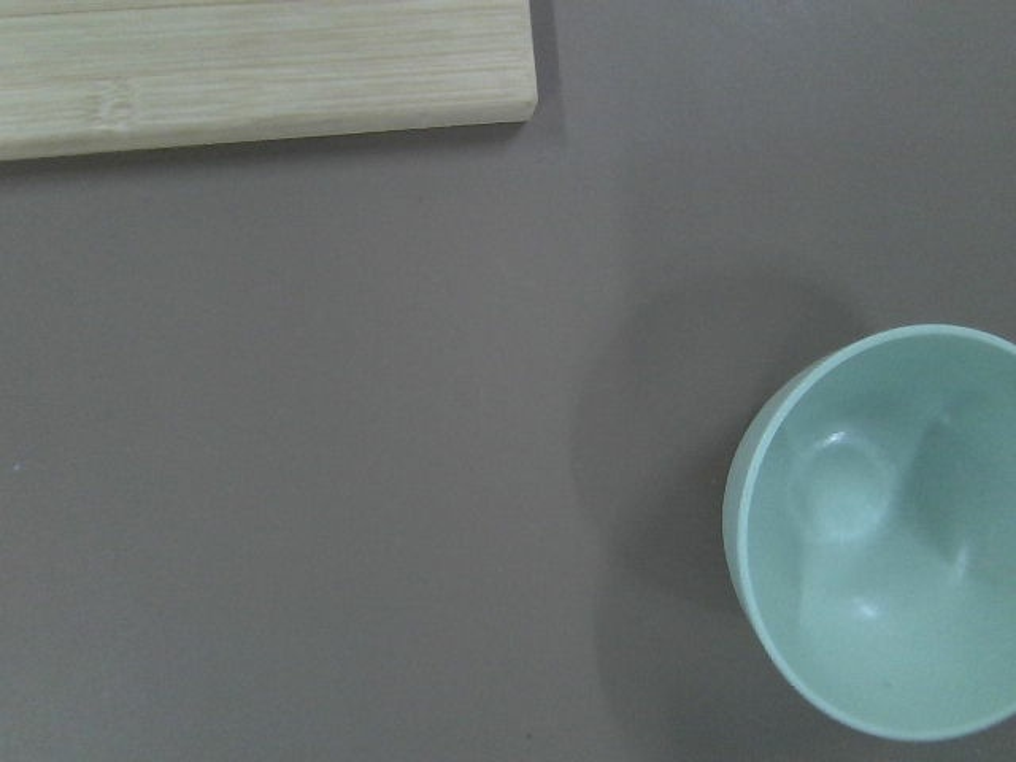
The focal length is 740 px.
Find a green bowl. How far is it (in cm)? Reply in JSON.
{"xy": [869, 504], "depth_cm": 29.1}
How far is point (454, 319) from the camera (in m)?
0.276
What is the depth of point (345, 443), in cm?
27.3
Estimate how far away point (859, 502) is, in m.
0.291
